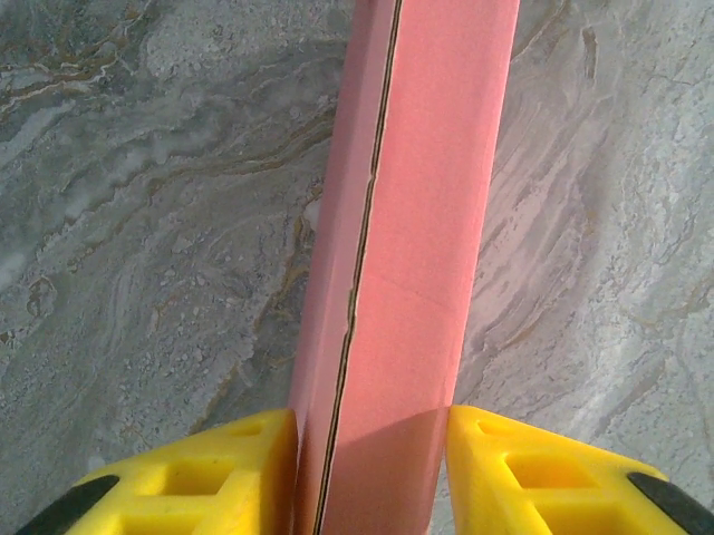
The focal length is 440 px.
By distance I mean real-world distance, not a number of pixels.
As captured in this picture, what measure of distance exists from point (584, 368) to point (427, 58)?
17.9cm

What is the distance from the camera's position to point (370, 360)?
79 mm

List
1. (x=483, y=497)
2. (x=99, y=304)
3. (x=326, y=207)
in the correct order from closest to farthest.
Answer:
1. (x=483, y=497)
2. (x=326, y=207)
3. (x=99, y=304)

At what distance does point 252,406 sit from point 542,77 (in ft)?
0.709

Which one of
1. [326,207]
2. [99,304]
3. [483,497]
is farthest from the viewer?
[99,304]

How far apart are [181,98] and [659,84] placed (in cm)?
23.5

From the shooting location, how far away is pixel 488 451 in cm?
6.9

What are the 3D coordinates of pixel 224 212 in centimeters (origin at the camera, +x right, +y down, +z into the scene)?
(-7.0, -2.9, 22.3)

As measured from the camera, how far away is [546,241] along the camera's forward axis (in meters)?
0.208

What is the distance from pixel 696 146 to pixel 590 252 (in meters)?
0.069

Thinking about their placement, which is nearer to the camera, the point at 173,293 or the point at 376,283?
the point at 376,283

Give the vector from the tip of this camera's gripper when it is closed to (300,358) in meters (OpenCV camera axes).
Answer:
(-0.031, 0.008, 0.118)

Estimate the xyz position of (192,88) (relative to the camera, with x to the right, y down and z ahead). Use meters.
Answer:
(-0.088, -0.093, 0.225)

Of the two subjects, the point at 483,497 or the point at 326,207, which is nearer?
the point at 483,497

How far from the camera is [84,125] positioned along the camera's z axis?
231mm

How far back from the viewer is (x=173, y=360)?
22.6 centimetres

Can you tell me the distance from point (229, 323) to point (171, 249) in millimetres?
49

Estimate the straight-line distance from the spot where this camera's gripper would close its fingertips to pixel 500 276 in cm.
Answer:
13.8

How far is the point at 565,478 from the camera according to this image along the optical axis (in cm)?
6.9

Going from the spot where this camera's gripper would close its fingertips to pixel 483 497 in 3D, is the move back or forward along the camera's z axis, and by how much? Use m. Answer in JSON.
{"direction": "back", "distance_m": 0.028}

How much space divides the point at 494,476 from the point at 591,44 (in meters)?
0.218

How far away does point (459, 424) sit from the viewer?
0.081 meters

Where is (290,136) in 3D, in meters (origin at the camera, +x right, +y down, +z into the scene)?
(-0.036, -0.066, 0.220)

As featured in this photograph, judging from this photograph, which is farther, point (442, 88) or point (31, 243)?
point (31, 243)

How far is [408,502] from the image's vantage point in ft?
0.259

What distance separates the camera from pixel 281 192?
22.1 cm

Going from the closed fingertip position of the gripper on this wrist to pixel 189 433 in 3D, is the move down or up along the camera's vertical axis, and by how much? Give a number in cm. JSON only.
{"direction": "down", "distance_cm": 5.0}
